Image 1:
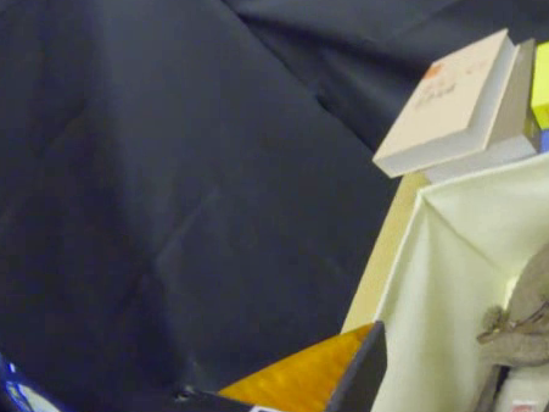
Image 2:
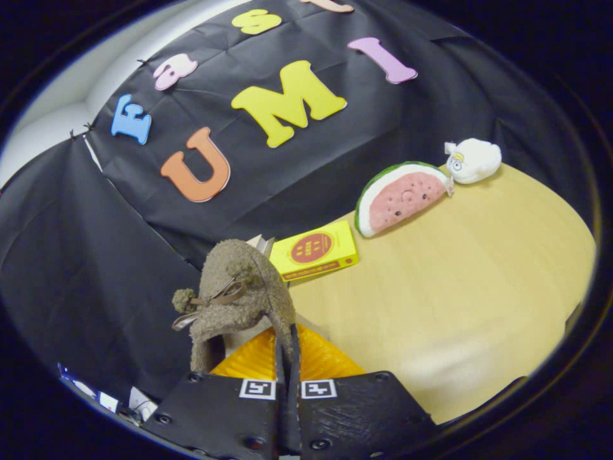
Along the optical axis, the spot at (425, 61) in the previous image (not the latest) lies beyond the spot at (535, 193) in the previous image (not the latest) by 53.3 cm.
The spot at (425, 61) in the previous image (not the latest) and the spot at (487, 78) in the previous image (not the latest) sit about 38.9 cm from each other.
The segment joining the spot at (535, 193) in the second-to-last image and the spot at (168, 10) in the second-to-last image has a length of 96.2 cm.
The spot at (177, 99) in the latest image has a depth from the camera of 57.2 cm.
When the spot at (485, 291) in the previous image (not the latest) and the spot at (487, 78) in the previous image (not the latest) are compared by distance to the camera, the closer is the spot at (485, 291) in the previous image (not the latest).
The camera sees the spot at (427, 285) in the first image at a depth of 26.4 cm.
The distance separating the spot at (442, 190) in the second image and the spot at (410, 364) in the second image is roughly 49.5 cm.
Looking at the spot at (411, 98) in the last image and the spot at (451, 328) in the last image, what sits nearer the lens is the spot at (451, 328) in the last image.
